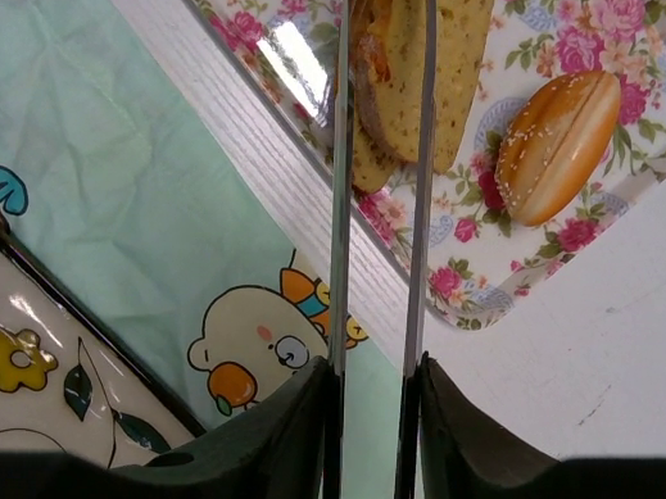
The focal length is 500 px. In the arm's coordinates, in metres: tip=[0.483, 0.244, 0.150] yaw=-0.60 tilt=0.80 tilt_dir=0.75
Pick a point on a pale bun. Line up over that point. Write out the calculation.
Pale bun: at (556, 143)
Going straight down, the gripper lands at: (332, 315)
Gap right in the image ≈ 0.100 m
Gap up in the image ≈ 0.086 m
Image right, in the arm's axes = (cos(yaw), sin(yaw)) = (cos(-0.60), sin(-0.60)) = (0.825, -0.565)
Image up, in the arm's axes = (-sin(yaw), cos(yaw)) = (0.565, 0.825)
Move = gap right × image right + gap up × image up = 0.100 × (0.825, -0.565) + 0.086 × (0.565, 0.825) = (0.131, 0.014) m
New position = tip + move = (0.483, 0.244) + (0.131, 0.014) = (0.614, 0.258) m
Distance to move = √(0.131² + 0.014²) = 0.132 m
Lined up already (within 0.02 m)? 0.132 ≥ 0.02, so no
